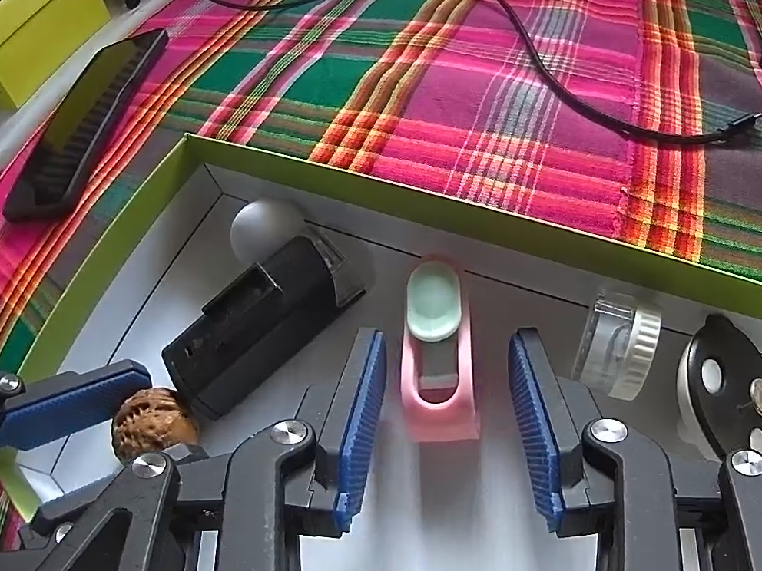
Q1. To keep the walnut from colliding with the pink-and-mint plastic clip, which sideways direction in the image should it not be moved, right or left?
A1. right

Q2. Imagine a barrier running down the right edge of the frame. Which would be nearer to it sideways, the walnut or the pink-and-mint plastic clip?
A2. the pink-and-mint plastic clip

